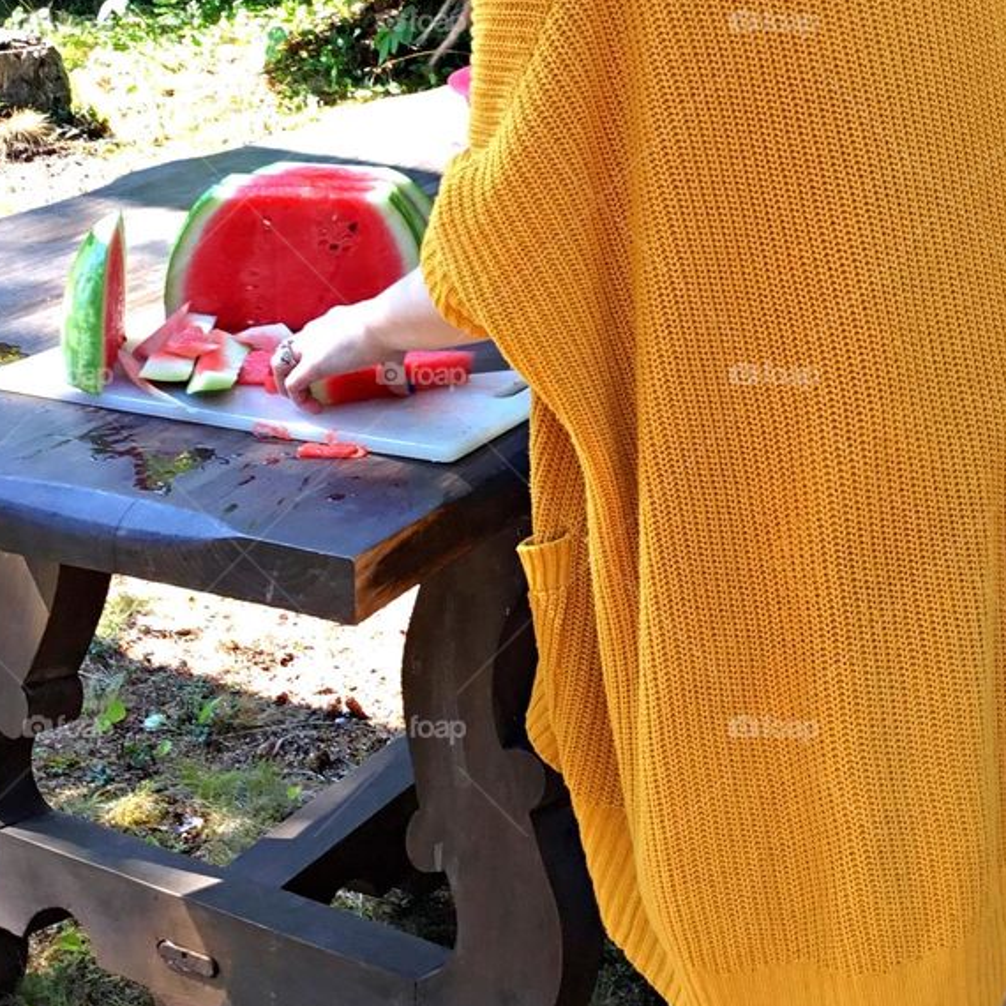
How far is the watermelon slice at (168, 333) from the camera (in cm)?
175.8
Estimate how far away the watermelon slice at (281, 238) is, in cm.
181.8
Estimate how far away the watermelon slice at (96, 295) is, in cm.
168.5
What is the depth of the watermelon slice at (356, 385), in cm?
169.1
